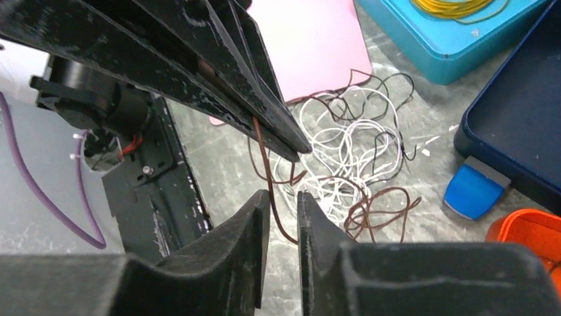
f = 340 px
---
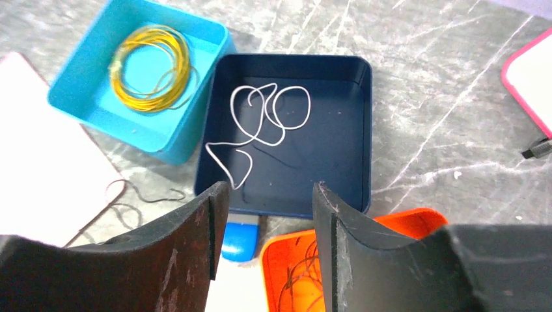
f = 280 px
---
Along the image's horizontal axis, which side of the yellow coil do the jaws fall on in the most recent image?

right

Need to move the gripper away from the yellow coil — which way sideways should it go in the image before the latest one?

left

